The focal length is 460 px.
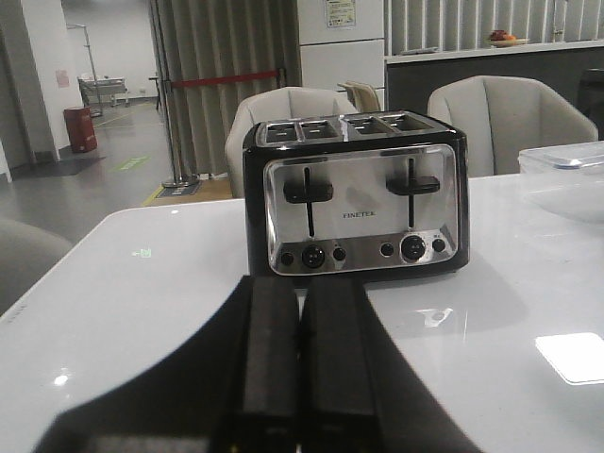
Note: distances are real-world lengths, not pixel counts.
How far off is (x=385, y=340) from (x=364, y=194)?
16.87 inches

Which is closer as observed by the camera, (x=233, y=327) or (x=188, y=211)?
(x=233, y=327)

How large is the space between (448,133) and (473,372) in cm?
24.8

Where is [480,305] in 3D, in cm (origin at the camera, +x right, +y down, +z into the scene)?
(18.8, 10.5, 49.1)

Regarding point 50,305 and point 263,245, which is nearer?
point 263,245

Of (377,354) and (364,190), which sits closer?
(377,354)

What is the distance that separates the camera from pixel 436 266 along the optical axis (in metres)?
0.533

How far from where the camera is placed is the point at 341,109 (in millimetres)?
1495

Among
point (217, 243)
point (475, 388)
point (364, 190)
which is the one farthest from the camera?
point (217, 243)

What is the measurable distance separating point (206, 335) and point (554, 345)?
423mm

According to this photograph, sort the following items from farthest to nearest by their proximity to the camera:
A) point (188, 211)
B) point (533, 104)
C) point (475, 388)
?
1. point (533, 104)
2. point (188, 211)
3. point (475, 388)

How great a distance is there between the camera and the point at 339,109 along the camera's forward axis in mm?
1496

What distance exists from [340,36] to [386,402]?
10.442 ft

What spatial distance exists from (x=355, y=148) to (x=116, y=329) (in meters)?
0.322

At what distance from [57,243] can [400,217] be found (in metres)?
0.550

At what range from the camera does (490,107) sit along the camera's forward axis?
4.536 feet

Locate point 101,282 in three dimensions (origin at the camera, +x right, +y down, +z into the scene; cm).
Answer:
(-26.6, 10.2, 61.6)

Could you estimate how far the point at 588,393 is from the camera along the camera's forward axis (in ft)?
1.180

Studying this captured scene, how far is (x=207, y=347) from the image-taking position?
84mm

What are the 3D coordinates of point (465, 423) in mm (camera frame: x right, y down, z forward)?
(119, 159, 342)

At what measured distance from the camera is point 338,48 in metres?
3.064

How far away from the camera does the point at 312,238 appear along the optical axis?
0.525m

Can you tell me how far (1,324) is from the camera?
1.741 ft
